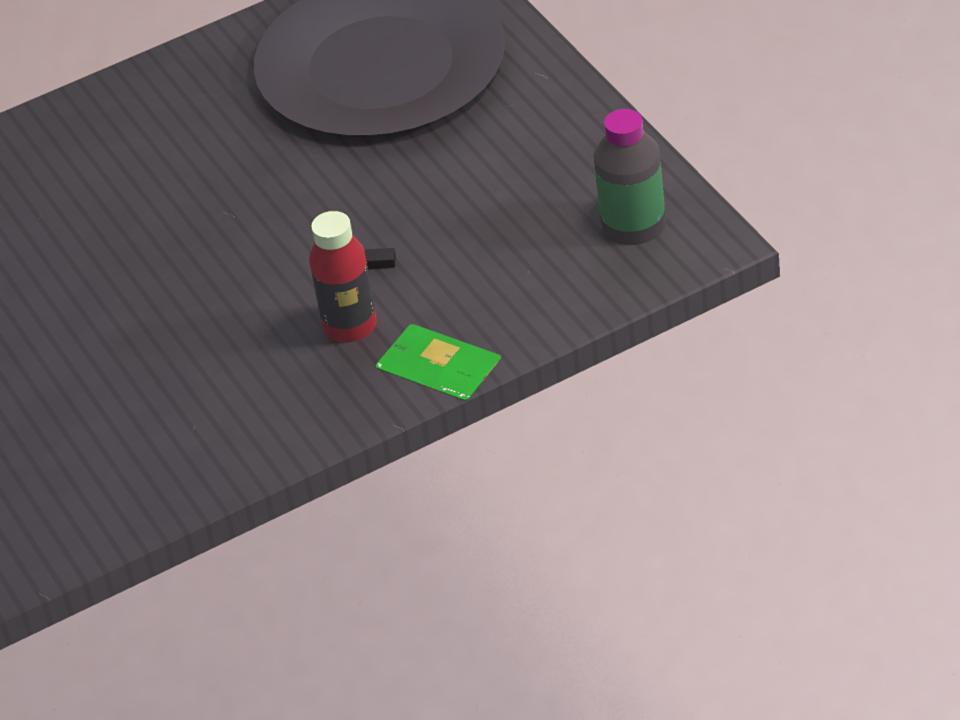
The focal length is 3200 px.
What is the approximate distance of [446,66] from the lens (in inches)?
109.12

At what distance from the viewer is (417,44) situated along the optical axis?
279.8 cm

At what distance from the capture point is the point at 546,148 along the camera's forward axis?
2.687 metres

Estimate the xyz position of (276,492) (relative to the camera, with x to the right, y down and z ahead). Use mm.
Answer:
(-155, 101, 2439)

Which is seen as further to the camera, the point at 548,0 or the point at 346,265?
the point at 548,0

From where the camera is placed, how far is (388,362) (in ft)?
8.277

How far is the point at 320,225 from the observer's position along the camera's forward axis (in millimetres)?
2486

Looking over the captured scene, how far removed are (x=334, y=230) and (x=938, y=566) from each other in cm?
125.6

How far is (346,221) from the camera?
2.486 meters

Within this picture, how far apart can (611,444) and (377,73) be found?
3.361 ft

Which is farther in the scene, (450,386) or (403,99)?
(403,99)

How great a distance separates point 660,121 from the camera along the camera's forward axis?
4.106 metres

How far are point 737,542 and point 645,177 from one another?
1.104 m

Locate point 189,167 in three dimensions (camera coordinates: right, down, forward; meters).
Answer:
(-0.247, -0.164, 2.719)

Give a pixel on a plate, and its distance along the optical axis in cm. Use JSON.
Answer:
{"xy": [377, 62], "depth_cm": 278.6}

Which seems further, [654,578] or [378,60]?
[654,578]

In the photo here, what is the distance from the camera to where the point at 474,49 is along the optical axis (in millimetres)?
2774

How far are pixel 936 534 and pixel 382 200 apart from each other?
1120 millimetres
